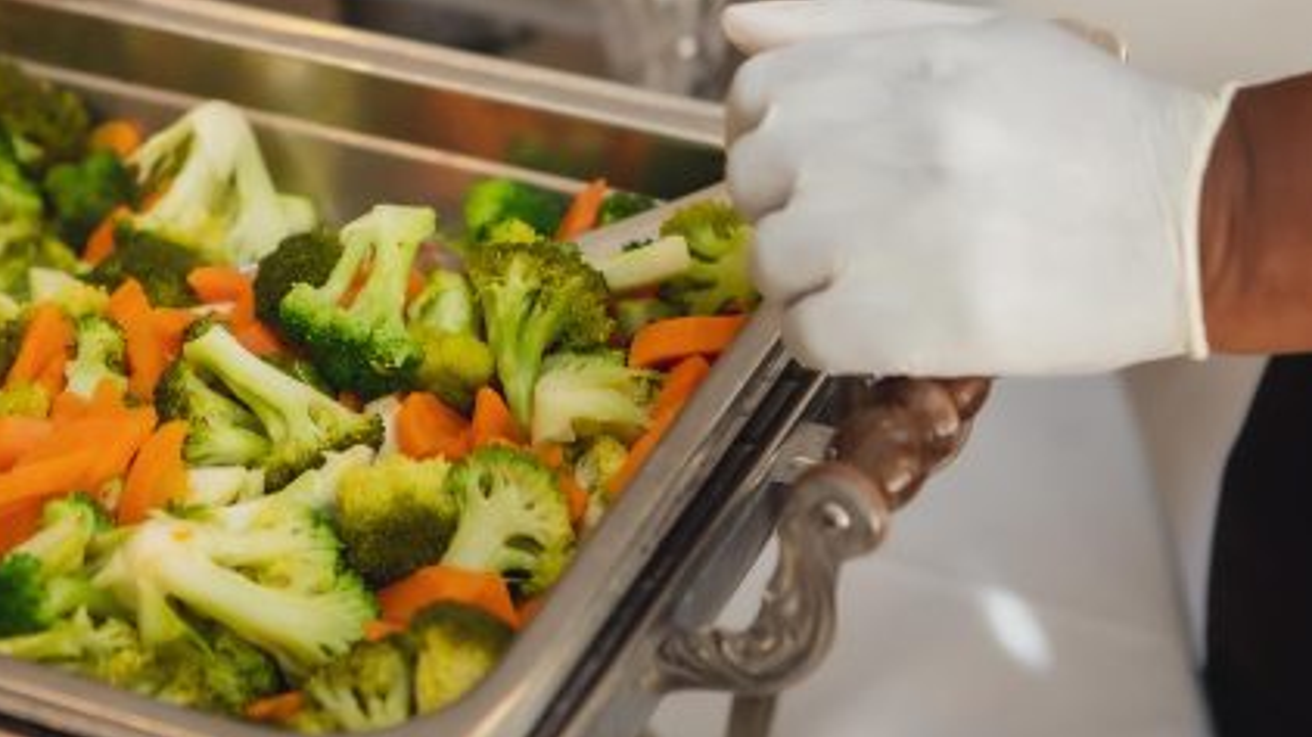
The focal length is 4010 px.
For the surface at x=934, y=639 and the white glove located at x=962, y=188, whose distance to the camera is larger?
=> The surface at x=934, y=639 lies farther out.
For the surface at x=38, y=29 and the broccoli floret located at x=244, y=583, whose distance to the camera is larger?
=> The surface at x=38, y=29 lies farther out.
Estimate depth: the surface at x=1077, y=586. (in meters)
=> 1.26 metres, roughly.
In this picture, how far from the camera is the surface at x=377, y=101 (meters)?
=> Looks like 1.24 metres.
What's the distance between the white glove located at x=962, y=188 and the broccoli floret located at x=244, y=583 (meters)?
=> Roughly 0.21 metres in a straight line.
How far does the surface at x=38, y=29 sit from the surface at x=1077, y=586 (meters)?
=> About 0.37 metres apart.
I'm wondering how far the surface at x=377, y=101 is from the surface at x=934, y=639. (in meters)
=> My estimate is 0.24 metres.
